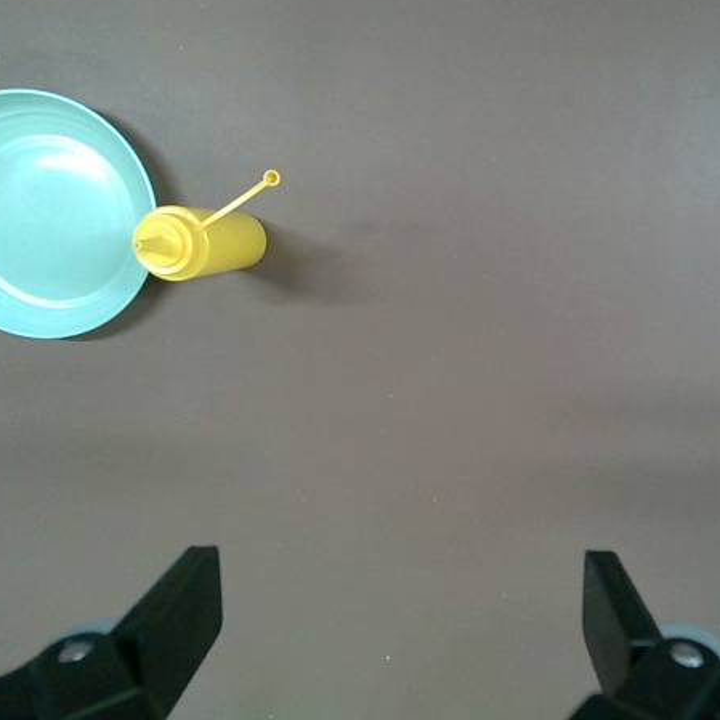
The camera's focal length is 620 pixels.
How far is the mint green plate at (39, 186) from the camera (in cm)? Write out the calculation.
Actual size: about 19.7 cm
Opposite edges: (43, 92), (43, 337)
Size in pixels = 337 - 92 = 245 px
Depth = focal length * actual size / size in pixels = 620 * 19.7 / 245 = 49.9 cm
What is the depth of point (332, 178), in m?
0.521
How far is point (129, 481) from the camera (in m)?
0.565
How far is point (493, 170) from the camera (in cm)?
52.3
